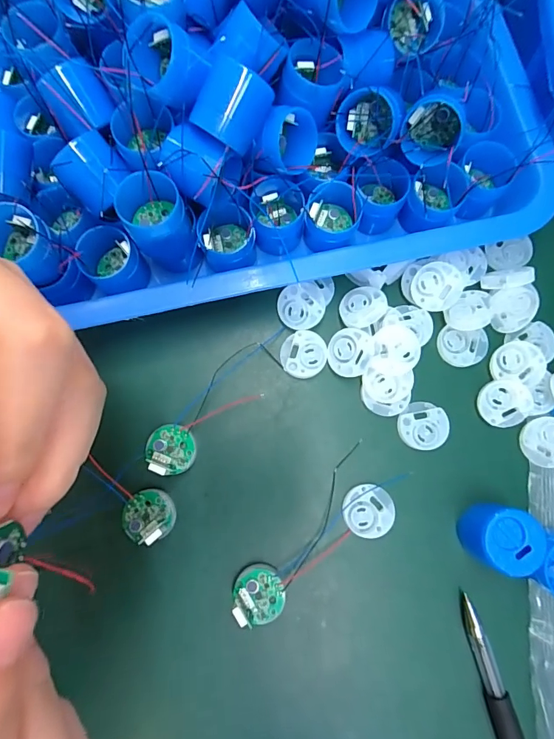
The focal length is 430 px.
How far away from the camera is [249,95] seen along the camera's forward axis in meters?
0.186

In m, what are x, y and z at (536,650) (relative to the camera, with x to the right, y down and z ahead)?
(0.128, 0.138, 0.209)

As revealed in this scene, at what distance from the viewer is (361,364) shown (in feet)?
0.747

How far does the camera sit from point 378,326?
0.229 m

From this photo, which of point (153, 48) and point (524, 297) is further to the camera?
point (524, 297)

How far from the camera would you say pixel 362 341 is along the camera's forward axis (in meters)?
0.227

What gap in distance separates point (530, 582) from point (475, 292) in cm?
15.3

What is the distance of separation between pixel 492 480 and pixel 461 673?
0.306 feet

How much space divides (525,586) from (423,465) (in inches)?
2.96

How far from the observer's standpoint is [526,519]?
7.68 inches

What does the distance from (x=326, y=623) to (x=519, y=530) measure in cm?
10.3

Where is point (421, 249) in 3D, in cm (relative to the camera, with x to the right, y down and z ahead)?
(7.5, -6.2, 22.1)

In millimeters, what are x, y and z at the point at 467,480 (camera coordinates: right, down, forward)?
(103, 60, 229)

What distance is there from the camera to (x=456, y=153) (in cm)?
23.6

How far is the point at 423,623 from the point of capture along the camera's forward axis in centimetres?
21.3

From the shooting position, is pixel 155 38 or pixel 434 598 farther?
pixel 434 598

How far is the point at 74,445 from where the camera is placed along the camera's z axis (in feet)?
0.380

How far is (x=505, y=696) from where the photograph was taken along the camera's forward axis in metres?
0.198

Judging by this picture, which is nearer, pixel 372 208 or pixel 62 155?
pixel 62 155

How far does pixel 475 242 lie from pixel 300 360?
109 millimetres

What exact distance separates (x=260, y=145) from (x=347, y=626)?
0.242 meters
